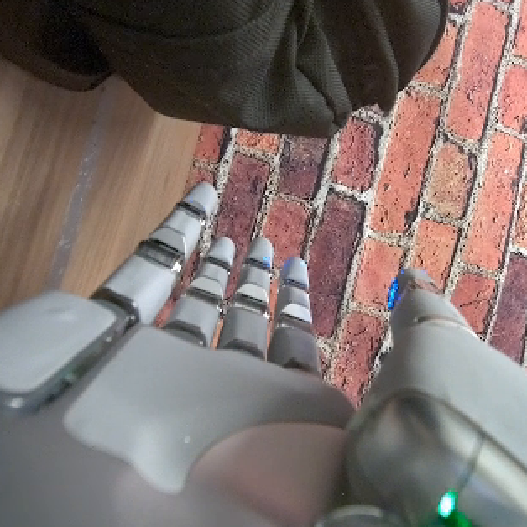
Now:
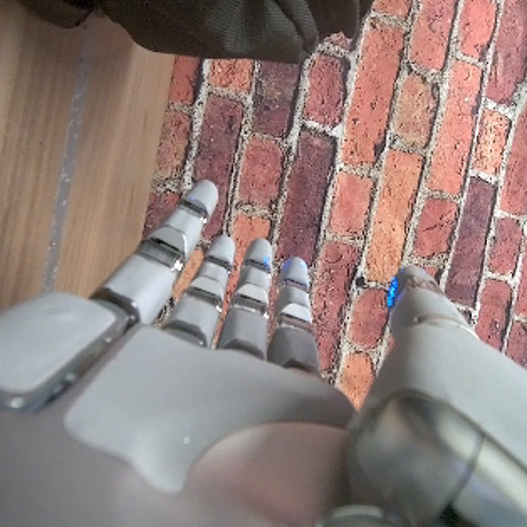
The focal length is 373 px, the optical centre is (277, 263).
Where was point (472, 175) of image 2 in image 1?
[512, 250]
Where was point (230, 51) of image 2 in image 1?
[250, 125]
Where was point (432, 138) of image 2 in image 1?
[468, 209]
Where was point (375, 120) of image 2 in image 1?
[407, 187]
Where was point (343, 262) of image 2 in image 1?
[366, 335]
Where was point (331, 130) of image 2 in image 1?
[360, 194]
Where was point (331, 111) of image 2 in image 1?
[361, 176]
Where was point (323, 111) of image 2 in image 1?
[352, 175]
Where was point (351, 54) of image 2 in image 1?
[384, 120]
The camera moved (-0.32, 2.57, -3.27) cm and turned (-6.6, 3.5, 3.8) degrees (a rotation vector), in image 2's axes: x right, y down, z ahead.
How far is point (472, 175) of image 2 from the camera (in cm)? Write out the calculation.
In image 1: (512, 250)
Lens distortion: small, but non-square pixels can throw off triangulation
Estimated depth ≈ 58.1 cm
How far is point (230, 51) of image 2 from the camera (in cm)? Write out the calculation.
In image 1: (250, 125)
Lens distortion: small, but non-square pixels can throw off triangulation
Estimated depth ≈ 19.1 cm
